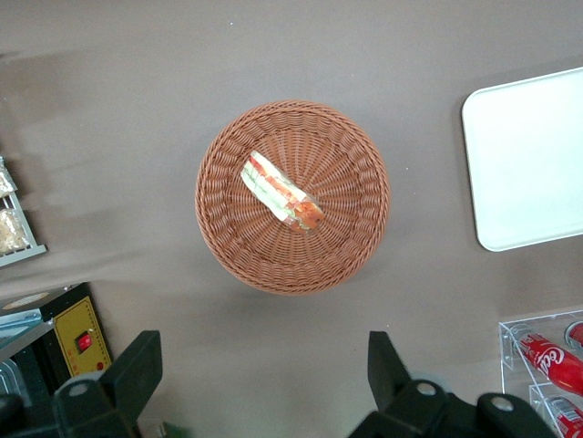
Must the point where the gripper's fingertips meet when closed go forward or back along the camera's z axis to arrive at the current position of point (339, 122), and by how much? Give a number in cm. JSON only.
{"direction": "forward", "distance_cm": 35.0}

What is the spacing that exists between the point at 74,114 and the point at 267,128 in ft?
1.03

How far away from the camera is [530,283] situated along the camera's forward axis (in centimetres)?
60.9

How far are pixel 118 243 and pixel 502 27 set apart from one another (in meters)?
0.71

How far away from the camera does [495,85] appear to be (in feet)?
1.82

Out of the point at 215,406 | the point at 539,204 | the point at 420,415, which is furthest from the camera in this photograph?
the point at 215,406

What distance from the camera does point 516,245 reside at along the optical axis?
0.59 m

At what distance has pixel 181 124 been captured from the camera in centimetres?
56.6

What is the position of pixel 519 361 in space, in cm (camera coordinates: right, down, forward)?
(40.7, 24.9, 63.3)

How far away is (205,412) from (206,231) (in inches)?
14.09

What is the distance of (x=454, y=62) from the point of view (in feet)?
1.80

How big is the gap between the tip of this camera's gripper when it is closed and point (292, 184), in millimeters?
332

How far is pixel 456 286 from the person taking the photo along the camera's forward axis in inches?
24.02

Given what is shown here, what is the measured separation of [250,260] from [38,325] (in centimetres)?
30.9

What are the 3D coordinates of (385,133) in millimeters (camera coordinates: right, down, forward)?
(148, -145, 567)

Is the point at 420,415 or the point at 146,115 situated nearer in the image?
the point at 420,415

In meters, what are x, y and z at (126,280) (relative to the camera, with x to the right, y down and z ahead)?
(-0.291, 0.098, 0.609)

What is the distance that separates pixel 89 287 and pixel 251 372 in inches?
12.67

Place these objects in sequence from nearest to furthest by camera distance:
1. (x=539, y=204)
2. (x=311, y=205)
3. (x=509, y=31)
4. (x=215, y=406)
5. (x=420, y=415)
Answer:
1. (x=420, y=415)
2. (x=311, y=205)
3. (x=509, y=31)
4. (x=539, y=204)
5. (x=215, y=406)

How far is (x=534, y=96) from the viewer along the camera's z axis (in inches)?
21.85

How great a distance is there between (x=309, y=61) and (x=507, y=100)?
320mm

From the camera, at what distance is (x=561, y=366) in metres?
0.53

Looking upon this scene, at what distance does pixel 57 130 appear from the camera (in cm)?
56.8

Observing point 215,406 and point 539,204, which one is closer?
point 539,204

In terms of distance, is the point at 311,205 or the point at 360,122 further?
the point at 360,122

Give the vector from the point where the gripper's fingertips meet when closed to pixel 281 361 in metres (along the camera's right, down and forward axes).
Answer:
(-0.011, 0.195, 0.470)

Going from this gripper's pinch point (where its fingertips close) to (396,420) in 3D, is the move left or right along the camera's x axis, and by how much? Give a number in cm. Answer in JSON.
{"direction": "right", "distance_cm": 3.7}
